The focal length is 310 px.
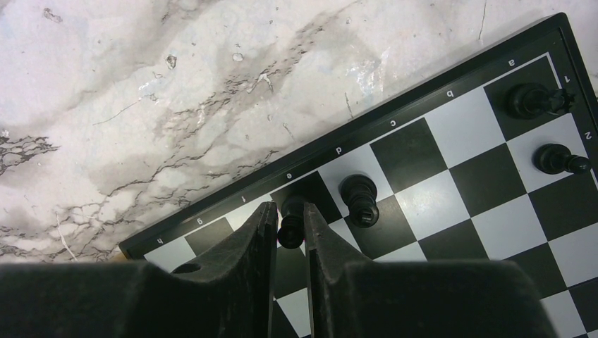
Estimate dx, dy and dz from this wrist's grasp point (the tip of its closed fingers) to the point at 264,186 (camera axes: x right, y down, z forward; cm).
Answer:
(-1.6, -1.0, 2.9)

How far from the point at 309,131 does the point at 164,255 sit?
4.81 inches

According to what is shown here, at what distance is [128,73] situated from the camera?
18.8 cm

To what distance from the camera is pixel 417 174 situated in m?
0.167

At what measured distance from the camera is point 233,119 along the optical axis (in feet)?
0.617

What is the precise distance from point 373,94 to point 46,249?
25.8 cm

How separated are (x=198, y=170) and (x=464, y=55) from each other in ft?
0.561

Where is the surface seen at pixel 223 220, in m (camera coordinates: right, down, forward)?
(-0.047, 0.030, 0.186)

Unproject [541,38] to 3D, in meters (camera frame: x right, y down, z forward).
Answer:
(0.117, -0.064, 0.147)

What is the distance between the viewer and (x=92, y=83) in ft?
0.630

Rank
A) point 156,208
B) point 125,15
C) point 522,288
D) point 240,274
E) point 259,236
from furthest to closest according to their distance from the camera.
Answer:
point 156,208 → point 125,15 → point 259,236 → point 240,274 → point 522,288

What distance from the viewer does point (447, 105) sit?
0.157m

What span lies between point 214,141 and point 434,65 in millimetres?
137

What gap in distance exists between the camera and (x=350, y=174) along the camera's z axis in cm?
17.1

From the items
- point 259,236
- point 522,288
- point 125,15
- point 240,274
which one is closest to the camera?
point 522,288

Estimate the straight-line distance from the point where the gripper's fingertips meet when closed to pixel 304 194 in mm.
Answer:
29

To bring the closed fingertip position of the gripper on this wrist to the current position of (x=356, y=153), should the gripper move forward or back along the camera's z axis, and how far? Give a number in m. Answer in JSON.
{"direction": "forward", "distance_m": 0.019}

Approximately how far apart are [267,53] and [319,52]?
0.030 m

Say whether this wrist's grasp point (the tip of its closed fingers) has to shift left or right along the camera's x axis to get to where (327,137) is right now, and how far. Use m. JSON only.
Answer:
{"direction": "right", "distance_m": 0.020}

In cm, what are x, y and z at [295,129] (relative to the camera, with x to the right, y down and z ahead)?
(-0.3, -2.5, 18.5)

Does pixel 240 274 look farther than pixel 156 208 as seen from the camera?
No

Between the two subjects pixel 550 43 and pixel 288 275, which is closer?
pixel 550 43

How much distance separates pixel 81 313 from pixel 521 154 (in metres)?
0.190

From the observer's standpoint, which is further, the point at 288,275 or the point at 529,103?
the point at 288,275

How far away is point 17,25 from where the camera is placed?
0.189 metres

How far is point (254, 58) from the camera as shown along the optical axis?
178mm

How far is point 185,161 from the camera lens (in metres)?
0.198
